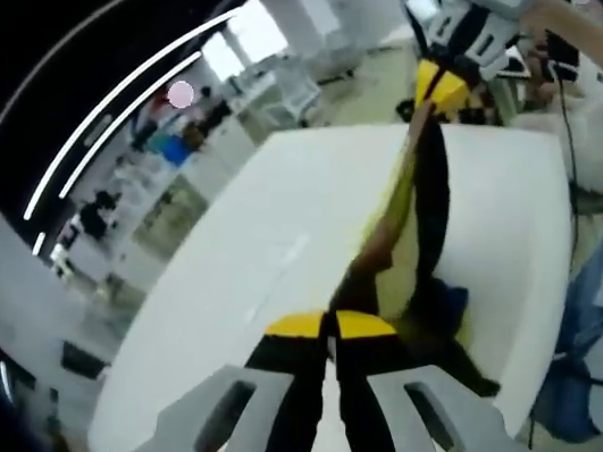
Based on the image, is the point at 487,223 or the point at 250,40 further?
the point at 250,40

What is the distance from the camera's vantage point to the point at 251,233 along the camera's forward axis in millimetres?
728

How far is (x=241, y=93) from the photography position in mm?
3056

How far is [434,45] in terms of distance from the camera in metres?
0.14

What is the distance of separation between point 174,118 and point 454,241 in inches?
235.24

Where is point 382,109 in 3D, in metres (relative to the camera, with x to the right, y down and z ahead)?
(0.857, -1.260, 2.292)

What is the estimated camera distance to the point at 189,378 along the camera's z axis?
505 mm

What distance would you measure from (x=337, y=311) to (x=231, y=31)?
6413mm

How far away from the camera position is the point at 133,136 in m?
4.49

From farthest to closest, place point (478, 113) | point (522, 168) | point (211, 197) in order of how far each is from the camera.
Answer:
point (211, 197), point (478, 113), point (522, 168)

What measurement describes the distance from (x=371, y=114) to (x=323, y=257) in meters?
2.33

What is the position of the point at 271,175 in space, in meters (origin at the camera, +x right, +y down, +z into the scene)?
(-0.112, -0.188, 0.888)

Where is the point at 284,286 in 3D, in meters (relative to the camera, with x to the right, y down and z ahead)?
(-0.040, 0.138, 0.537)

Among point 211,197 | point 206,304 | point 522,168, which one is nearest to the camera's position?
point 522,168

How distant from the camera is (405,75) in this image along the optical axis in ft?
8.32

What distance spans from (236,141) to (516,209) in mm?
2394

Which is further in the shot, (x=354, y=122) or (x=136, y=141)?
(x=136, y=141)

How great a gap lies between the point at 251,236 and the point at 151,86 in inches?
233.10

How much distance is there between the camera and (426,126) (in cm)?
16.5

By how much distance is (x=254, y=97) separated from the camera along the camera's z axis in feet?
7.85

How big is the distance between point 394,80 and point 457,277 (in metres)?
3.20

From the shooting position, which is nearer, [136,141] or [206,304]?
[206,304]

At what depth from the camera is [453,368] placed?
25.4 cm
